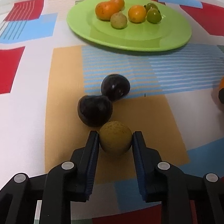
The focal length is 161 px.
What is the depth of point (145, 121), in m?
0.15
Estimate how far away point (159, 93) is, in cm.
17.5
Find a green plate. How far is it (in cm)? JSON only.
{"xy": [143, 40], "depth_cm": 23.1}
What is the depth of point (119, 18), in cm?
23.1
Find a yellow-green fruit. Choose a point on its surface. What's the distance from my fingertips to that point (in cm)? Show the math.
Where the fingertips would meet: pixel (114, 136), depth ~ 13.1 cm
Yellow-green fruit: pixel (115, 138), depth ~ 11.0 cm
Forward = object depth - fingertip depth = 11.0 - 13.1 = -2.1 cm
Right of the fingertips ~ 0.1 cm
Down from the fingertips ~ -0.4 cm
Distance = sqrt(forward**2 + right**2 + down**2) = sqrt((-2.1)**2 + 0.1**2 + (-0.4)**2) = 2.1 cm
